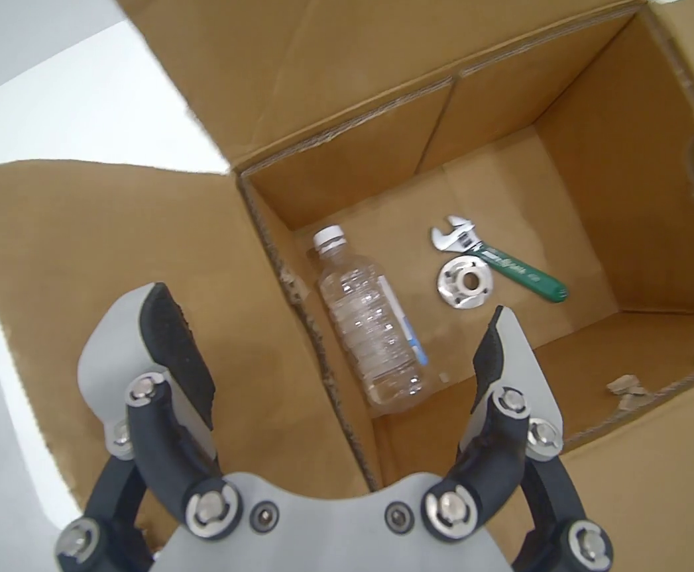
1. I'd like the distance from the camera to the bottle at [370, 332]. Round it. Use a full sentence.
The bottle at [370, 332] sits 28 centimeters from the camera.
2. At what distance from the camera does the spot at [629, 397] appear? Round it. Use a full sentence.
The camera sees the spot at [629, 397] at a depth of 19 centimeters.
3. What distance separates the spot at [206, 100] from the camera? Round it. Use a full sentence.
Seen from the camera, the spot at [206, 100] lies at a depth of 15 centimeters.
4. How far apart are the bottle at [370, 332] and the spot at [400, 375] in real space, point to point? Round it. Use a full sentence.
Between the bottle at [370, 332] and the spot at [400, 375], the distance is 5 centimeters.
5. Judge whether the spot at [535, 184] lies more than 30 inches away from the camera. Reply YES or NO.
NO
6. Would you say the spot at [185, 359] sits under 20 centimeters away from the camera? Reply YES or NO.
YES
